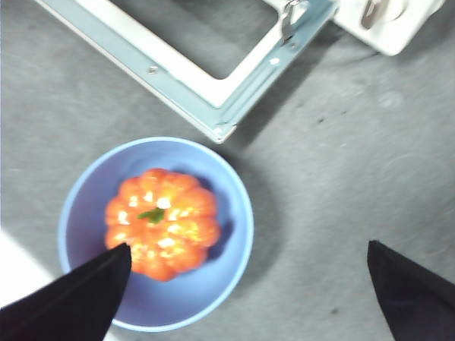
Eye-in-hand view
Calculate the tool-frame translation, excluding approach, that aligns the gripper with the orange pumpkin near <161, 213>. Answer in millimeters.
Go 62 millimeters left and 43 millimeters down.
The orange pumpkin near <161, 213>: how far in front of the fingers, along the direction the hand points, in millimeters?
Close to 108 millimeters.
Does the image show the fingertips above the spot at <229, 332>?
Yes.
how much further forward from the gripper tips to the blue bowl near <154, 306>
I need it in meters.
Something like 0.096 meters.
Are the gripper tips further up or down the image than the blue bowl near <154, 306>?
In the image, the gripper tips appear further up.
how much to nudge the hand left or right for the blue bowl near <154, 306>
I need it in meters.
About 0.070 meters left, I think.
